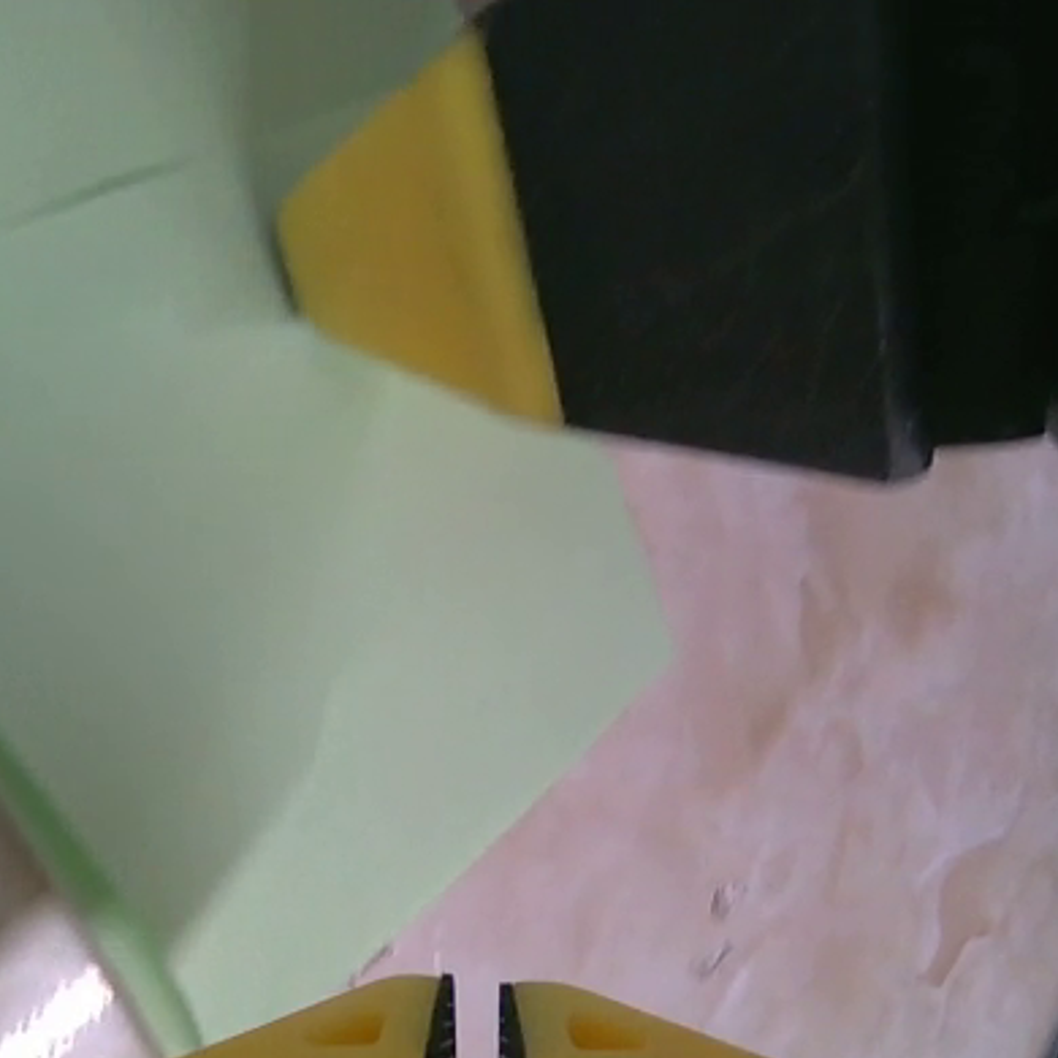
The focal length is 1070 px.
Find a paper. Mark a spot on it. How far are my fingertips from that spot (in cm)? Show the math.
Where the fingertips would meet: pixel (479, 1030), depth ~ 9.4 cm
Paper: pixel (291, 617), depth ~ 12.8 cm
Ahead = object depth - fingertip depth = 12.8 - 9.4 = 3.4 cm
Right of the fingertips ~ -2.2 cm
Down from the fingertips ~ -3.7 cm
Distance = sqrt(ahead**2 + right**2 + down**2) = sqrt(3.4**2 + (-2.2)**2 + (-3.7)**2) = 5.5 cm
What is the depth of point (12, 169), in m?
0.104
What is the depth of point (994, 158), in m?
0.090
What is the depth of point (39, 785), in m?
0.109
